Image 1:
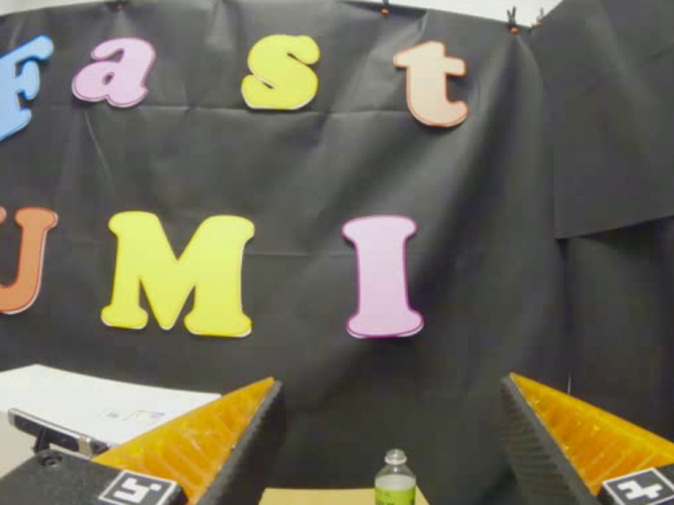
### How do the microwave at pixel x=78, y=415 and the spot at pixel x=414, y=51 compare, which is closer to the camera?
the microwave at pixel x=78, y=415

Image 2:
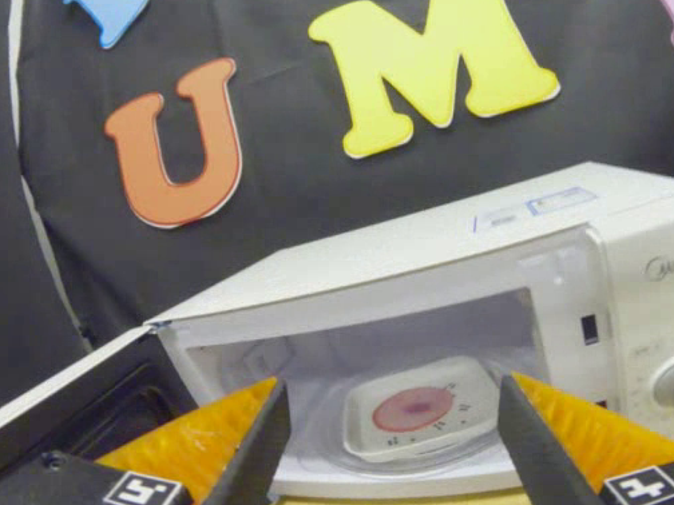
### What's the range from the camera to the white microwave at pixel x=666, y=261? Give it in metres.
~0.172 meters

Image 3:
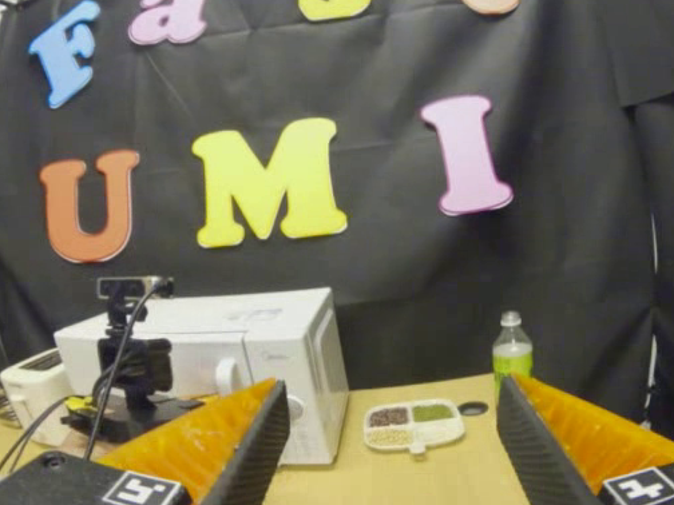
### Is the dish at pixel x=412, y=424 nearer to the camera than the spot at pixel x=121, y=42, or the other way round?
the dish at pixel x=412, y=424

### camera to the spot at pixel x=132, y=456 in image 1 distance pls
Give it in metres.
~0.093 meters

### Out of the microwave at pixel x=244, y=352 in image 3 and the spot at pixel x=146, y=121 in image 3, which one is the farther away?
the spot at pixel x=146, y=121 in image 3

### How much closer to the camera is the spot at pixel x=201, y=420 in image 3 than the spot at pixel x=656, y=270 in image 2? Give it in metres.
0.054 meters

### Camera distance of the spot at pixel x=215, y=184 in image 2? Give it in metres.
~0.695 meters

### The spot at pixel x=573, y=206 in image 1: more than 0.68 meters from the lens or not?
yes

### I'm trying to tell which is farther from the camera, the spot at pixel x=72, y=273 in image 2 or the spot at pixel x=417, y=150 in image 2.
the spot at pixel x=72, y=273 in image 2

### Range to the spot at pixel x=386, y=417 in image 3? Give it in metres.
~0.674 meters

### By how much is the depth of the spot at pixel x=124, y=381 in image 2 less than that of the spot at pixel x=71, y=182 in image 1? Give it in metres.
0.628 meters

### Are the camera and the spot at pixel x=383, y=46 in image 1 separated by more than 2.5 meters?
no

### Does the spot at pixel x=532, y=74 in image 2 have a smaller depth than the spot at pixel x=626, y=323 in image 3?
yes

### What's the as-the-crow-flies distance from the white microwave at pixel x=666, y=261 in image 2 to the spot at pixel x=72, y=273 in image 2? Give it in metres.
~0.963 meters

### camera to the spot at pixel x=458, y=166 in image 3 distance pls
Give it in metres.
~0.910 meters

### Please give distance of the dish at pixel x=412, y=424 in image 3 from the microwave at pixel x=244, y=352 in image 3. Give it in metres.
~0.309 meters

